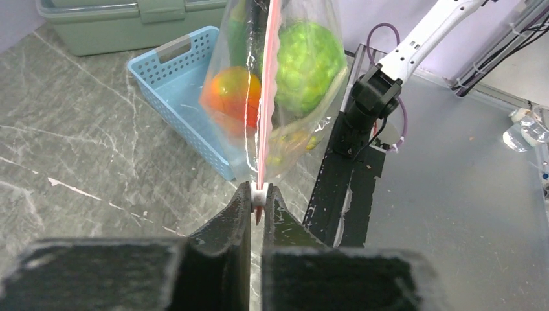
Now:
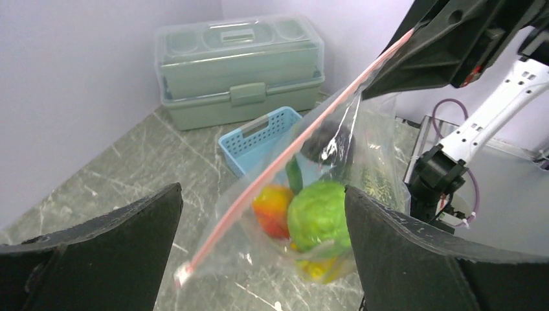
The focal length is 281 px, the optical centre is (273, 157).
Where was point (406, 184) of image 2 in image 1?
[342, 113]
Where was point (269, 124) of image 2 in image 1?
[192, 47]
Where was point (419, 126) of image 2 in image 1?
[354, 55]
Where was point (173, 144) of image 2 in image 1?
[68, 72]
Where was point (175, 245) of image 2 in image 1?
[82, 192]
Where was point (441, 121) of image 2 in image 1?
[374, 50]
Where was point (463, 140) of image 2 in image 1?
[402, 58]
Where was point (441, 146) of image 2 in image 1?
[380, 65]
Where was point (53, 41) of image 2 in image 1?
out of view
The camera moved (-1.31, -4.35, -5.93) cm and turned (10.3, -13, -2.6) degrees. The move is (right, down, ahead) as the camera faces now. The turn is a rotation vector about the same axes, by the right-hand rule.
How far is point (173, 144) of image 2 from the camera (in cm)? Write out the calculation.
Same point in image 1: (68, 72)
Lens distortion: small
With the camera's turn undone = (68, 72) rotated by (-10.3, 13, 2.6) degrees = (161, 125)
Shift in y = 125 − 144 = -19 px
Pixels from centre = 125 − 157 = -32 px
Depth = (focal length × move down − pixels from centre × move ahead) ÷ shift = (281 × (-4.35) − (-32) × (-5.93)) ÷ (-19) = (-1222.35 − 189.76) ÷ (-19) = -1412.11 ÷ (-19) = 74.3 cm
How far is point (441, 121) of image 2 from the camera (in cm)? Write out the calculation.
Same point in image 1: (374, 50)
Lens distortion: small
With the camera's turn undone = (374, 50) rotated by (-10.3, 13, 2.6) degrees = (450, 102)
Shift in y = 102 − 121 = -19 px
Pixels from centre = 102 − 157 = -55 px
Depth = (focal length × move down − pixels from centre × move ahead) ÷ shift = (281 × (-4.35) − (-55) × (-5.93)) ÷ (-19) = (-1222.35 − 326.15) ÷ (-19) = -1548.5 ÷ (-19) = 81.5 cm
